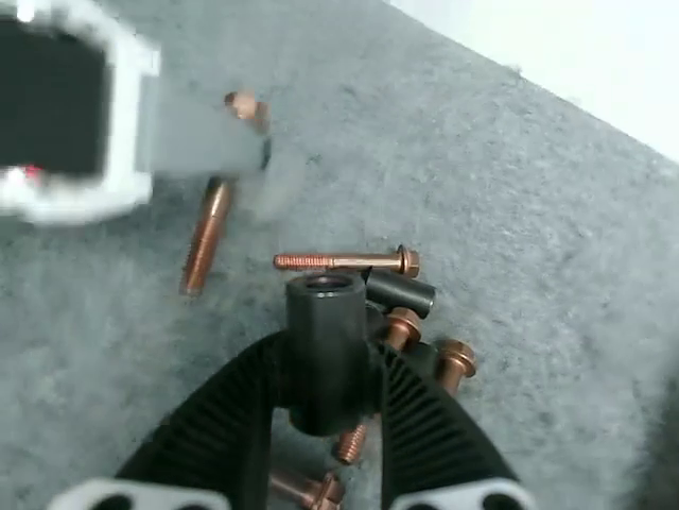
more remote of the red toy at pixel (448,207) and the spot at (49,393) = not visible
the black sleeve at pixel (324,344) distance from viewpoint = 0.113 m
